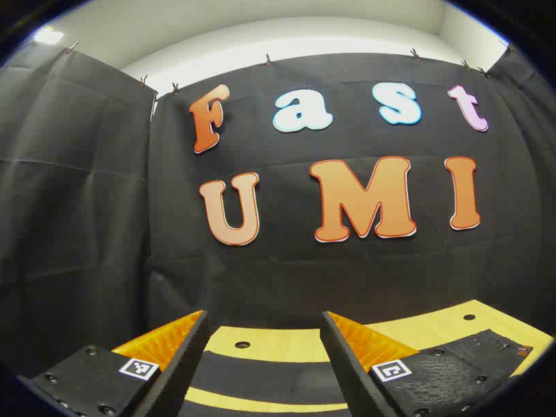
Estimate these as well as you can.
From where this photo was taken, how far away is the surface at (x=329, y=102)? 0.829 m.
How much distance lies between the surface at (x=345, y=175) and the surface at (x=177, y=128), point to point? 0.880 m.
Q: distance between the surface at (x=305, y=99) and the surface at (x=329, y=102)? 0.106 m.
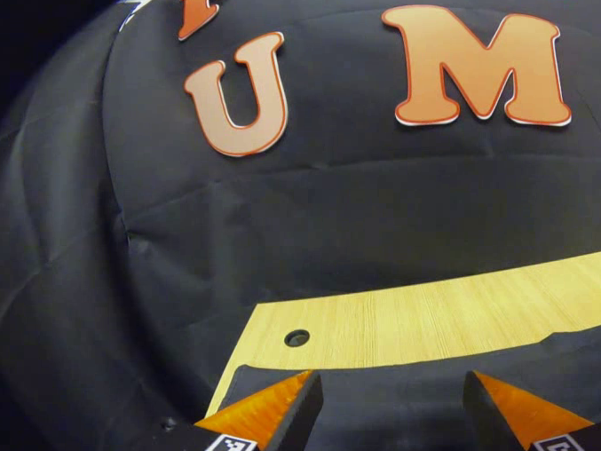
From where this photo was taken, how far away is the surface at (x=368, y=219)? 0.605 m.
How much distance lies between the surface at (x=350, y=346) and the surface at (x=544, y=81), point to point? 0.726 m.
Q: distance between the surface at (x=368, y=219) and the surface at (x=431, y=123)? 0.268 m.
